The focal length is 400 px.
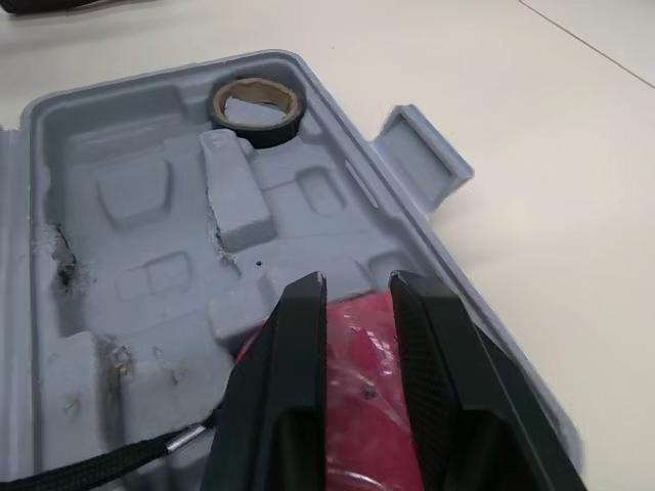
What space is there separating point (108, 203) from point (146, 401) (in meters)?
0.081

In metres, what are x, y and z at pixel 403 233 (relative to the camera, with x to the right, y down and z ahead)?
(0.026, -0.005, 0.136)

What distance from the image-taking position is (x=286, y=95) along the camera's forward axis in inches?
7.16

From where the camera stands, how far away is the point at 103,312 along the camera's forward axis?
12.4 cm

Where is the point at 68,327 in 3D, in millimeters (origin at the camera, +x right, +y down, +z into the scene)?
(-75, 23, 115)

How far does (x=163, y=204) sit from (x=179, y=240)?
2.0 cm

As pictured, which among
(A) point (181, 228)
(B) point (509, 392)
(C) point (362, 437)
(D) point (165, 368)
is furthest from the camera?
(A) point (181, 228)

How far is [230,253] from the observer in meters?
0.137

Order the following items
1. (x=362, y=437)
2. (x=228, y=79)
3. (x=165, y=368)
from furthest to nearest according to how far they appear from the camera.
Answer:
(x=228, y=79) → (x=165, y=368) → (x=362, y=437)

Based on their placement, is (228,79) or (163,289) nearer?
(163,289)

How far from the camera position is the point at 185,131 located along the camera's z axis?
0.583ft

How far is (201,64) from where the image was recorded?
0.178 meters

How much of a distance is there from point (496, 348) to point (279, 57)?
6.61 inches

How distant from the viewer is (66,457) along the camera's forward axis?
0.301ft

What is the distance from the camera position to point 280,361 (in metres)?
0.064

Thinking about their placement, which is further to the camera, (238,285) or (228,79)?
(228,79)

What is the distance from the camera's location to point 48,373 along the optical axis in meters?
0.104

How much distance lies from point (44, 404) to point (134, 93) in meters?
0.128

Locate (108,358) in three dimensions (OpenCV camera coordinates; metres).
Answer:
(-0.060, 0.030, 0.111)

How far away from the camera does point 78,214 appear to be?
0.148 m

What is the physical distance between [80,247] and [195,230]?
1.55 inches

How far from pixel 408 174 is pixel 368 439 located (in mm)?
87

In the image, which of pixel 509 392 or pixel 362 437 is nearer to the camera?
pixel 509 392
